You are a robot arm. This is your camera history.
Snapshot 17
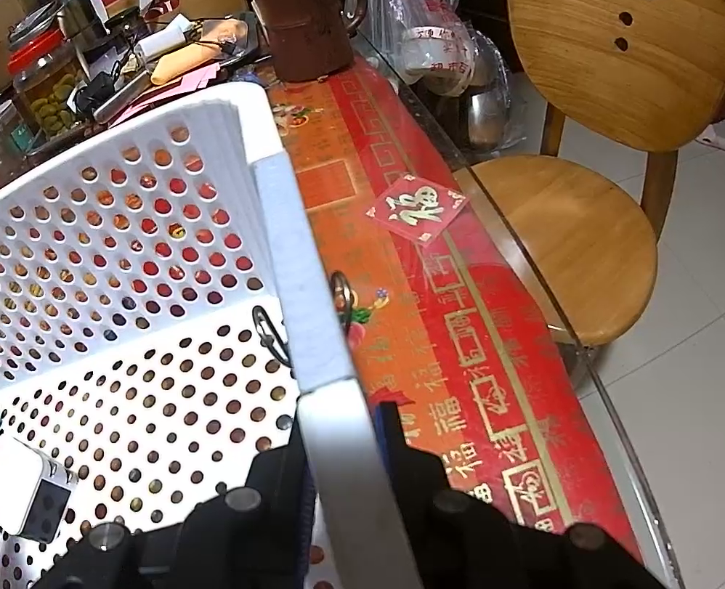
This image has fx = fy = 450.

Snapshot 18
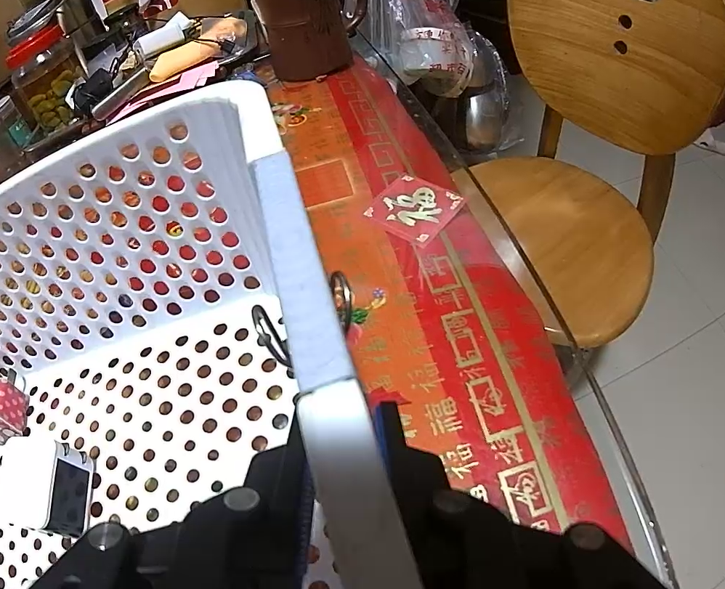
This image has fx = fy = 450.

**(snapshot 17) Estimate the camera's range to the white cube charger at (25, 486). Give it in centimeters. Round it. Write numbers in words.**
sixteen centimetres

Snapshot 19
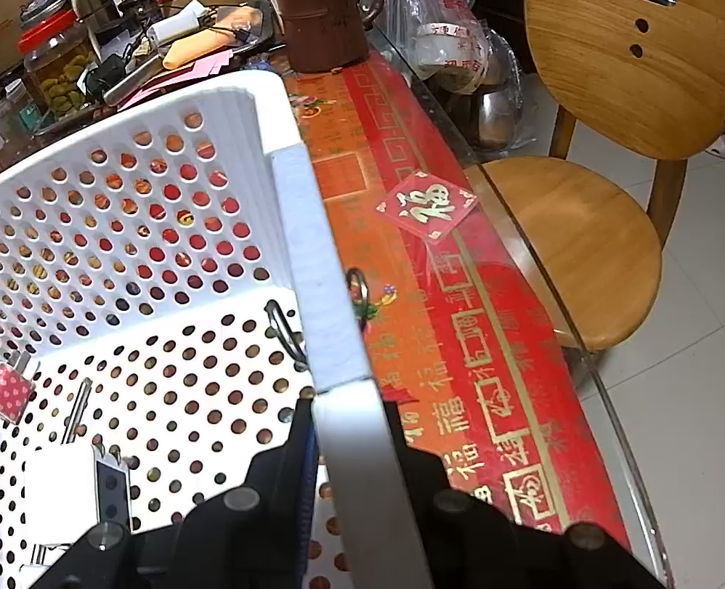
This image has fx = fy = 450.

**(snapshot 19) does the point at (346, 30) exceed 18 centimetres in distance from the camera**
yes

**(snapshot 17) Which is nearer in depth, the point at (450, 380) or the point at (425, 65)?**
the point at (450, 380)

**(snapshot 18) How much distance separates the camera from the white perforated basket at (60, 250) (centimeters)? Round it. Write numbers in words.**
nineteen centimetres

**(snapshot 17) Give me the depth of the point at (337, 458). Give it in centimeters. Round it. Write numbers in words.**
seven centimetres

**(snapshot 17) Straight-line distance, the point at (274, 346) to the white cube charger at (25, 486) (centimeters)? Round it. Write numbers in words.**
fifteen centimetres

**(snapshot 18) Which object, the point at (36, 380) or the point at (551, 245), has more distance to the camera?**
the point at (551, 245)

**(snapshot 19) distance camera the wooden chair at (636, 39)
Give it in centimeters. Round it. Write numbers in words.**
fifty-five centimetres

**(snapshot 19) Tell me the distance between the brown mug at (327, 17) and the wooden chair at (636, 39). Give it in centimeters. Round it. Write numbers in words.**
fifty-four centimetres

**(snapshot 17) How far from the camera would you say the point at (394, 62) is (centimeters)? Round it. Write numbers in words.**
sixty-seven centimetres

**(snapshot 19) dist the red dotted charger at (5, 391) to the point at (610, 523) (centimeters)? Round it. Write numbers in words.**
thirty-three centimetres

